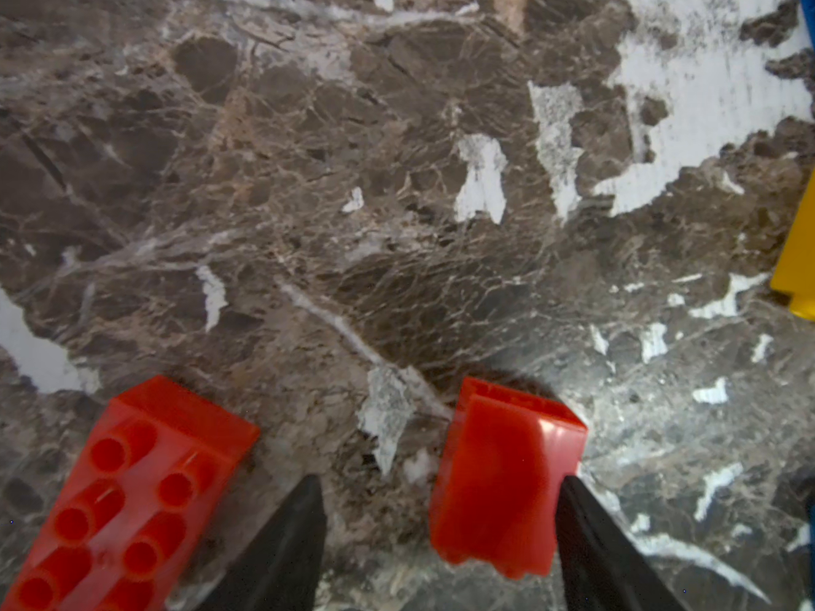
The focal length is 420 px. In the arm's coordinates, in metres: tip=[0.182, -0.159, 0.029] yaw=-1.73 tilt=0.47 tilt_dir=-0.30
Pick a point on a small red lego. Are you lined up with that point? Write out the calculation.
Small red lego: at (500, 489)
Going straight down, the gripper lands at: (428, 452)
Offset right in the picture ≈ 0.018 m
Offset up in the picture ≈ -0.003 m
Picture right, in the arm's axes = (cos(yaw), sin(yaw)) = (cos(-1.73), sin(-1.73)) = (-0.159, -0.987)
Picture up, in the arm's axes = (-sin(yaw), cos(yaw)) = (0.987, -0.159)
Move = offset right * picture right + offset up * picture up = 0.018 * (-0.159, -0.987) + (-0.003) * (0.987, -0.159) = (-0.006, -0.017) m
New position = tip + move = (0.182, -0.159) + (-0.006, -0.017) = (0.176, -0.176) m
Distance to move = sqrt((-0.006)^2 + (-0.017)^2) = 0.018 m
Lined up (within 0.02 m)? 0.018 < 0.02, so yes
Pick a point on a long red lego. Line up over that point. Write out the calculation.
Long red lego: at (130, 507)
Going straight down, the gripper lands at: (428, 452)
Offset right in the picture ≈ -0.069 m
Offset up in the picture ≈ -0.002 m
Picture right, in the arm's axes = (cos(yaw), sin(yaw)) = (cos(-1.73), sin(-1.73)) = (-0.159, -0.987)
Picture up, in the arm's axes = (-sin(yaw), cos(yaw)) = (0.987, -0.159)
Move = offset right * picture right + offset up * picture up = -0.069 * (-0.159, -0.987) + (-0.002) * (0.987, -0.159) = (0.009, 0.068) m
New position = tip + move = (0.182, -0.159) + (0.009, 0.068) = (0.191, -0.091) m
Distance to move = sqrt(0.009^2 + 0.068^2) = 0.069 m
Lined up already (within 0.02 m)? 0.069 >= 0.02, so no
